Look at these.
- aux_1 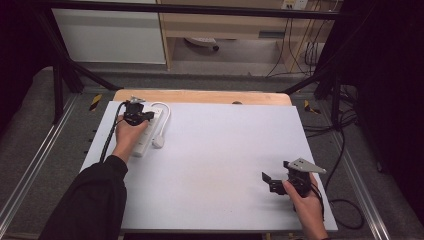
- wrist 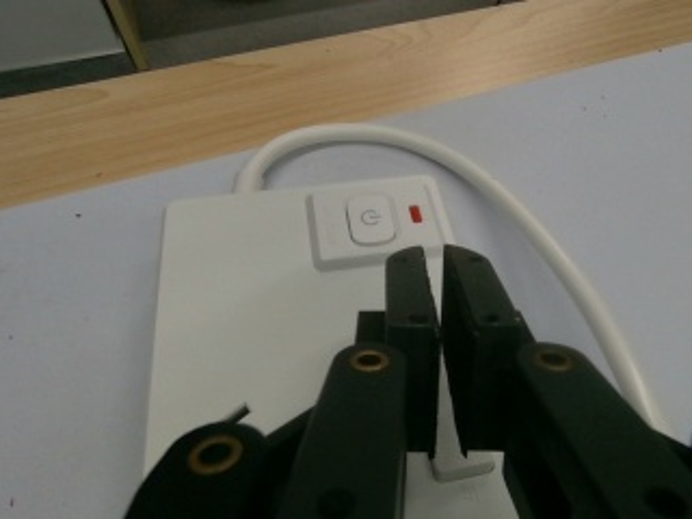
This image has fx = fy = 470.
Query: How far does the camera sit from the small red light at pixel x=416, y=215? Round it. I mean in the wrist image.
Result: 14 centimetres.
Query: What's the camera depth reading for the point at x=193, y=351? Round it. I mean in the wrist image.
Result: 12 centimetres.
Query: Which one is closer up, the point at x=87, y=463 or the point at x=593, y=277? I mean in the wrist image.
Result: The point at x=87, y=463.
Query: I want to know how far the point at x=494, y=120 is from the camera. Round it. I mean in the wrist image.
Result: 21 centimetres.
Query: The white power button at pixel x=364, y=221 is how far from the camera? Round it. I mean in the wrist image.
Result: 14 centimetres.
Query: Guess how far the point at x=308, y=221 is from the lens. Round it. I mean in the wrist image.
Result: 14 centimetres.
